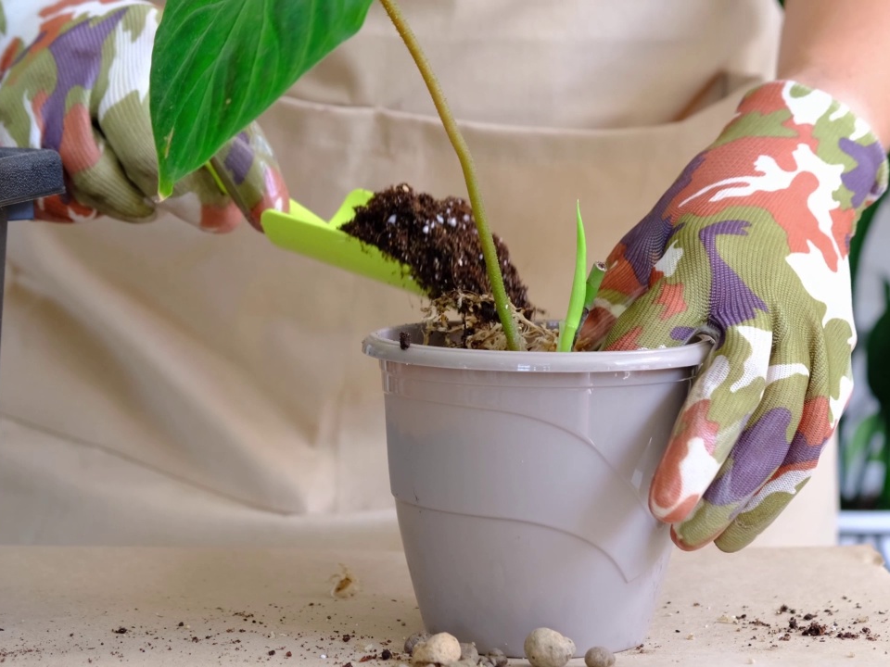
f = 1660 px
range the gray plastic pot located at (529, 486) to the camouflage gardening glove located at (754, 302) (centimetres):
11.5
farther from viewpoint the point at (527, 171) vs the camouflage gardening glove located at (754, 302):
point at (527, 171)
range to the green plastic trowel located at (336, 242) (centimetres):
74.7
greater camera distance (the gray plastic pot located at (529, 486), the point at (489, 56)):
point at (489, 56)
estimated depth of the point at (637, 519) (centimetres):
65.4
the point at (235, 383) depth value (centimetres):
95.1
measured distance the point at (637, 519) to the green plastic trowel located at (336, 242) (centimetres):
19.6
